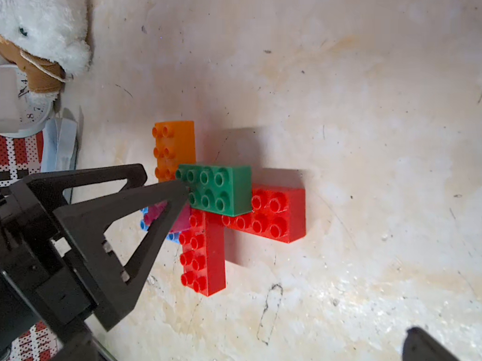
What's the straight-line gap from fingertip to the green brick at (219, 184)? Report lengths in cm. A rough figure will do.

About 13 cm

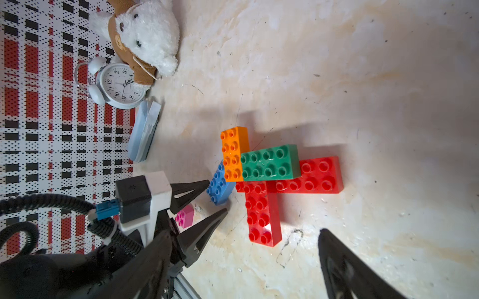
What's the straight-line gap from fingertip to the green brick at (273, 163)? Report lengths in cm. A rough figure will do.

About 9 cm

